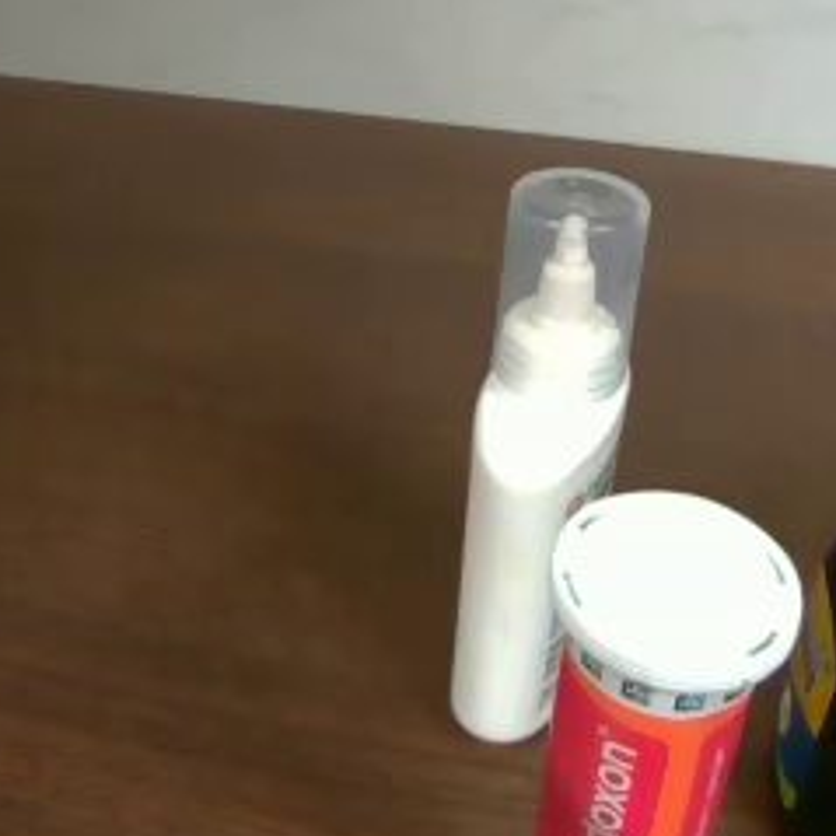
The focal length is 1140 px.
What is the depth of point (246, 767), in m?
0.279
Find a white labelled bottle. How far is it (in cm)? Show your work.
Pixel: (550, 400)
Opposite edges: (474, 445), (612, 468)
Size in the image = sqrt((612 - 474)^2 + (468 - 445)^2) = 140 px
True size ≈ 3.1 cm
Distance from the camera = focal length * true size / size in the image = 1140 * 3.1 / 140 = 25.2 cm
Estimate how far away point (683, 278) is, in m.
0.495
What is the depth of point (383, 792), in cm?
27.4
